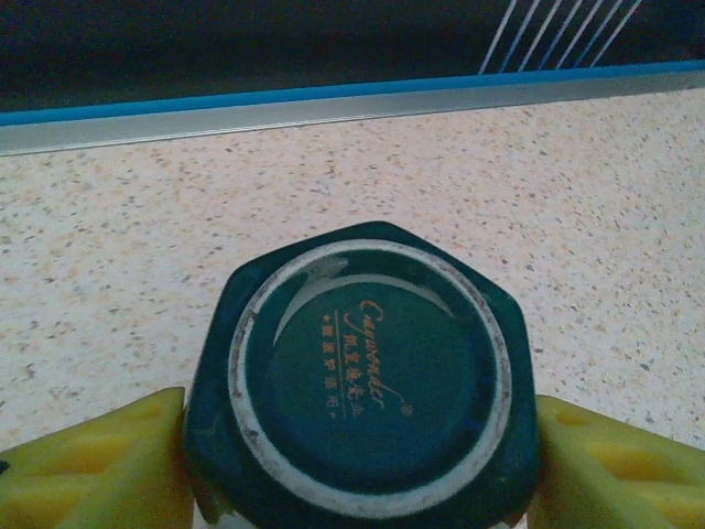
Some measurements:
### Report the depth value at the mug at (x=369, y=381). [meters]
0.07

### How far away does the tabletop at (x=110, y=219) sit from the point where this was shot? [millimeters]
203

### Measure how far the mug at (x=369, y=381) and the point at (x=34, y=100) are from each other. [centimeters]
27

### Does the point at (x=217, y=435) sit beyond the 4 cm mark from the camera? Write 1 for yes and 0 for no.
1

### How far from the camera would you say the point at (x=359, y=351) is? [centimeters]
7

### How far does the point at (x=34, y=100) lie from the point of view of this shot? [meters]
0.24

